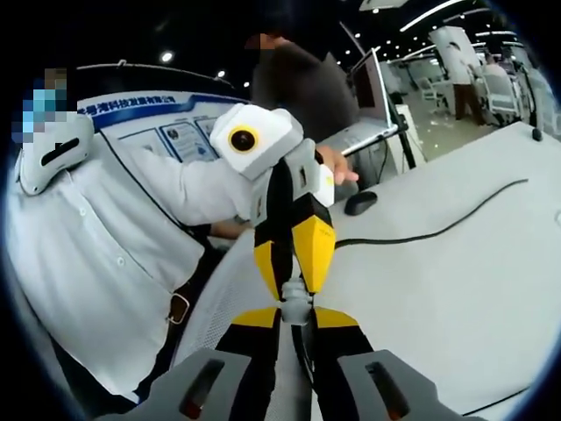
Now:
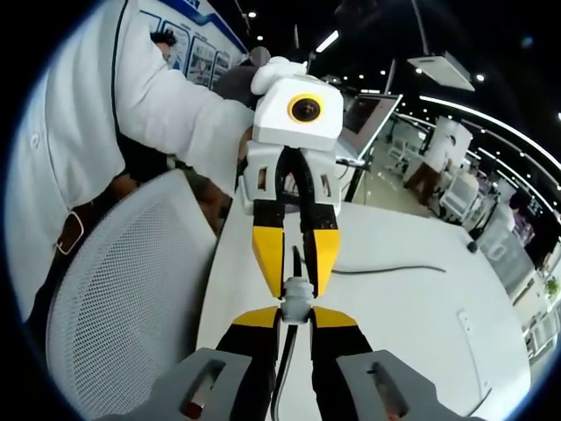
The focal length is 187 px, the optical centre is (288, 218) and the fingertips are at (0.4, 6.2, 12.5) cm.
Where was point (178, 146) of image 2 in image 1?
[231, 211]
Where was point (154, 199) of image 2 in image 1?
[239, 259]
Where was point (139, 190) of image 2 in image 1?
[224, 258]
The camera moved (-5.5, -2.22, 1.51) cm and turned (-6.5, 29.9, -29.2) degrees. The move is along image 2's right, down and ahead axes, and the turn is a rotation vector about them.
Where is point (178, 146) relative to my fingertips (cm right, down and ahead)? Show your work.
Same point in image 1: (231, 211)
Lens distortion: too large to triangulate
Depth by eye ≈ 22.7 cm
Right of the camera ≈ -16.3 cm
Down from the camera ≈ -10.7 cm
Offset = (right, down, depth) - fingertips = (-16.3, -10.7, 22.7) - (0.4, 6.2, 12.5) = (-16.7, -16.9, 10.2) cm
Between the fingers? no
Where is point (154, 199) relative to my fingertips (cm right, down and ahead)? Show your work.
Same point in image 1: (239, 259)
Lens distortion: too large to triangulate
Depth by eye ≈ 21.8 cm
Right of the camera ≈ -19.3 cm
Down from the camera ≈ -2.8 cm
Offset = (right, down, depth) - fingertips = (-19.3, -2.8, 21.8) - (0.4, 6.2, 12.5) = (-19.7, -9.0, 9.3) cm
Between the fingers? no
